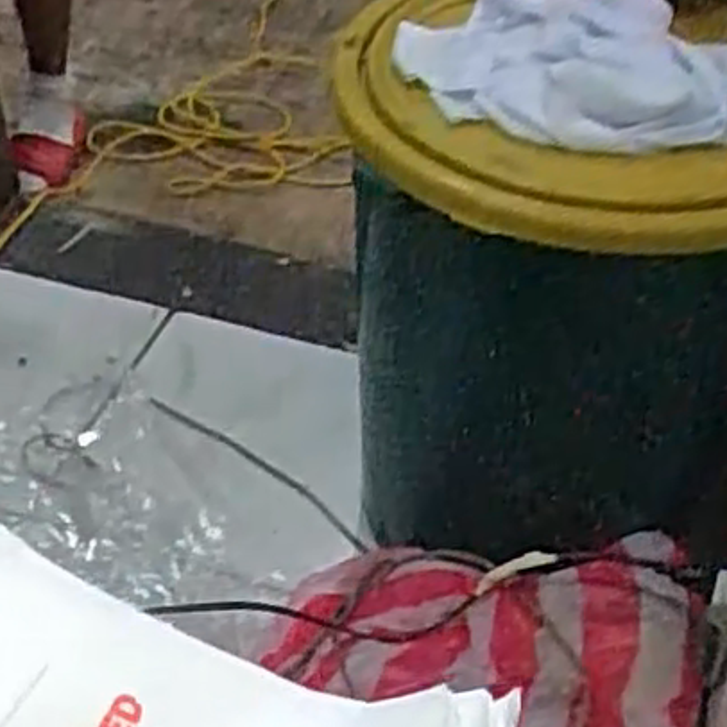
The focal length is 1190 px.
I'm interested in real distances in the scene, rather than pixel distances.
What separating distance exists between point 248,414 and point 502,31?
2.030 ft

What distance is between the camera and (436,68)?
1030 mm

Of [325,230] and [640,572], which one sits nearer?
[640,572]

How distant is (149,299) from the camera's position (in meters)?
1.58

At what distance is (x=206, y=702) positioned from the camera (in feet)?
1.76

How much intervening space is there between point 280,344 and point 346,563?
417 mm

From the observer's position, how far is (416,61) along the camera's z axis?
103.9 centimetres

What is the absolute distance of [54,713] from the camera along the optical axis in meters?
0.55

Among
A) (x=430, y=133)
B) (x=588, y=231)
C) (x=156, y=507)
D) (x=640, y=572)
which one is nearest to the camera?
(x=588, y=231)

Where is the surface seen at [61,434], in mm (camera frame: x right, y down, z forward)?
(-309, 72, 1218)

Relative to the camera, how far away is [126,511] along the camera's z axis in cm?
116.9

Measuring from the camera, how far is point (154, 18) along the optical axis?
2331 millimetres

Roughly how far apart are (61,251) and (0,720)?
1.15 metres

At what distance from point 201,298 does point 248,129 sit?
1.625 ft

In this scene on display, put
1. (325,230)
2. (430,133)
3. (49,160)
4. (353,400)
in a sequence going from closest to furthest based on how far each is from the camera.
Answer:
1. (430,133)
2. (353,400)
3. (325,230)
4. (49,160)

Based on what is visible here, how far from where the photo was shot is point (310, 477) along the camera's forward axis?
149.2cm

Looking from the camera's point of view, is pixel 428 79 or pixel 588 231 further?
pixel 428 79

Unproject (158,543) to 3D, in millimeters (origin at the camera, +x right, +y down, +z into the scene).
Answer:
(-201, 176, 1158)

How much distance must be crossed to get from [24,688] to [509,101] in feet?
2.04

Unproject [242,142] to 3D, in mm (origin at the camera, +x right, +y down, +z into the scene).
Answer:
(-193, -352, 1929)

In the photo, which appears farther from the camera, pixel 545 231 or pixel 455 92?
pixel 455 92

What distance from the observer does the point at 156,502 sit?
1.19 metres

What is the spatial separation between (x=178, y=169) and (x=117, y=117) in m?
0.16
